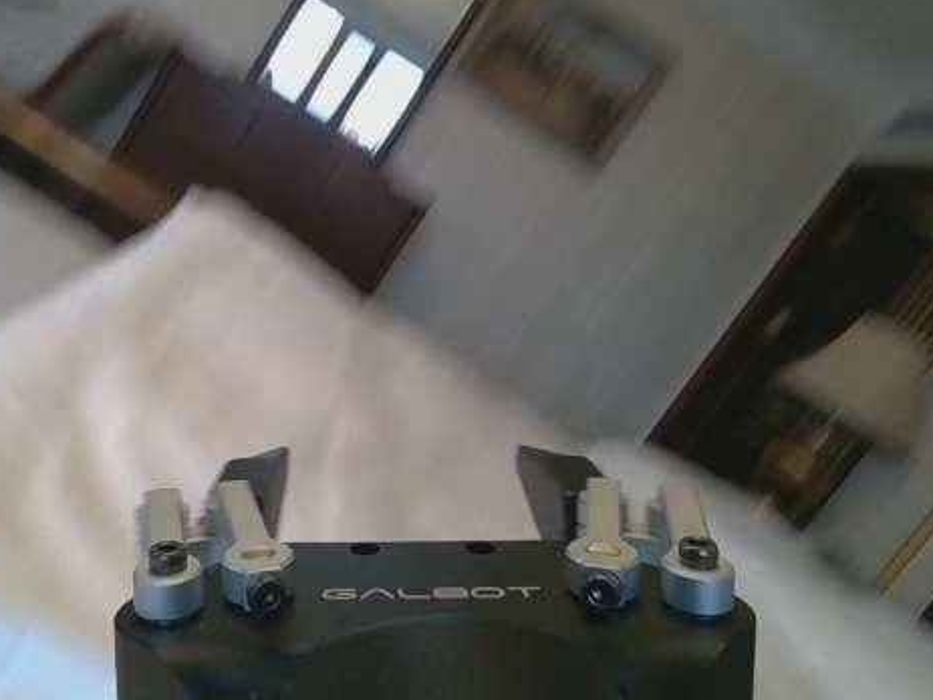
1. Is the painting near (551, 57) more than 1 foot wide, edge to edge?
[A] Yes
[B] No
A
2. Check the length of the painting near (551, 57).
[A] 2.6 feet
[B] 1.8 feet
A
